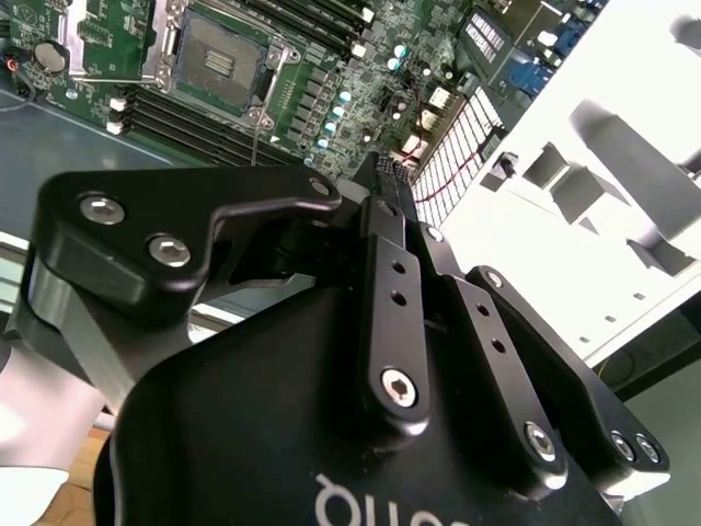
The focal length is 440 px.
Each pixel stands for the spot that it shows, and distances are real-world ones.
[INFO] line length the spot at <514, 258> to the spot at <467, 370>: 37.6 cm
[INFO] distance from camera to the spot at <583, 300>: 47.1 cm
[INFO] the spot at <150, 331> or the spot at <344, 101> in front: the spot at <150, 331>
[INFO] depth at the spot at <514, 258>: 43.7 cm
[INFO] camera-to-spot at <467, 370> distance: 9.0 cm
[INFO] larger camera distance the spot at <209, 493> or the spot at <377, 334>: the spot at <377, 334>
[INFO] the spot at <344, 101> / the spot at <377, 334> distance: 27.9 cm
